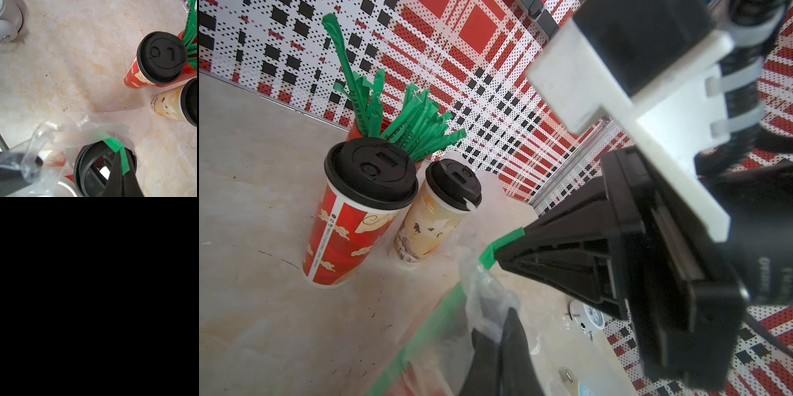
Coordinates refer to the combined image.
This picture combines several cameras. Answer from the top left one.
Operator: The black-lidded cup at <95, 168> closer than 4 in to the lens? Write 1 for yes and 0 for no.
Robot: 0
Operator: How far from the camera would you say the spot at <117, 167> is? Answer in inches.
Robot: 2.9 in
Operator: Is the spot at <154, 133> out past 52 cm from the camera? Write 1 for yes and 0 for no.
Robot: 0
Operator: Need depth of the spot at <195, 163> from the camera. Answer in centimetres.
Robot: 32.7 cm
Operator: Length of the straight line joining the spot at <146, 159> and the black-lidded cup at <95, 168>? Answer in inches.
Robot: 9.7 in
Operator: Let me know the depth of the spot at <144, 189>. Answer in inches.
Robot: 12.5 in
